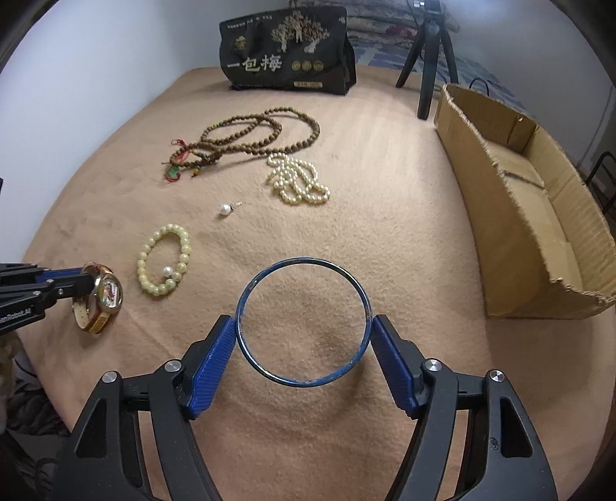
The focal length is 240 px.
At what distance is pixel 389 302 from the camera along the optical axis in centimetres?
13.7

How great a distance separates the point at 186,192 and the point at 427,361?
0.233 m

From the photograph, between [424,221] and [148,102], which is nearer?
[424,221]

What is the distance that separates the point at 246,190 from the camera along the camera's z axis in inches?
7.73

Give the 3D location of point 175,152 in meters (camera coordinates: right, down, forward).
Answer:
(-0.156, -0.126, 0.239)

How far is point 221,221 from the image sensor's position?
0.182 meters

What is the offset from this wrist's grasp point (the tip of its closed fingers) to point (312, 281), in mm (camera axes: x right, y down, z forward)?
(5, -21, 20)

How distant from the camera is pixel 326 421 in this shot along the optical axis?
0.106 meters

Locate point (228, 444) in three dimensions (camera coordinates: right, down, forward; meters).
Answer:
(-0.044, 0.110, 0.101)

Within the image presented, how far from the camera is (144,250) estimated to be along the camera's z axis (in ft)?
0.567

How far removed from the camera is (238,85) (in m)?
0.349

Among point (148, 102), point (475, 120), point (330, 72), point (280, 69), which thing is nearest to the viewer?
point (475, 120)

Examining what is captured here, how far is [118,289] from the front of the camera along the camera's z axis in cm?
15.0

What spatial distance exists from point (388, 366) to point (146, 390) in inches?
3.66

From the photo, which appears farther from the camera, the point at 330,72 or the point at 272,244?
the point at 330,72

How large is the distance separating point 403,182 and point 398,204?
0.030m

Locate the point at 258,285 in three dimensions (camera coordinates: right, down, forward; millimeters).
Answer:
(-29, 19, 151)

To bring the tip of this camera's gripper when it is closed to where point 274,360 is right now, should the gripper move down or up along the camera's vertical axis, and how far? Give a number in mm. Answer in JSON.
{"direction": "down", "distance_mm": 23}

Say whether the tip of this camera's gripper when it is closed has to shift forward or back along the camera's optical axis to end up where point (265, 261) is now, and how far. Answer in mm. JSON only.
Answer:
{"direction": "forward", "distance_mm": 30}

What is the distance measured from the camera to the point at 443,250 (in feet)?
0.495

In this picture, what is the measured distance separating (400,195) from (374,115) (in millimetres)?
152

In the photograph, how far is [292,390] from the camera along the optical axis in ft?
0.384

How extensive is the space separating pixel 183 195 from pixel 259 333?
15.6 cm

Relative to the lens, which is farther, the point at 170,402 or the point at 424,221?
the point at 424,221

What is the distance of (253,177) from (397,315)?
0.540ft

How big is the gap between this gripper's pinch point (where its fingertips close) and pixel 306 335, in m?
0.010

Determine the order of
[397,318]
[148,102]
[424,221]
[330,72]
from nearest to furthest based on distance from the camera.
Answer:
[397,318], [424,221], [330,72], [148,102]
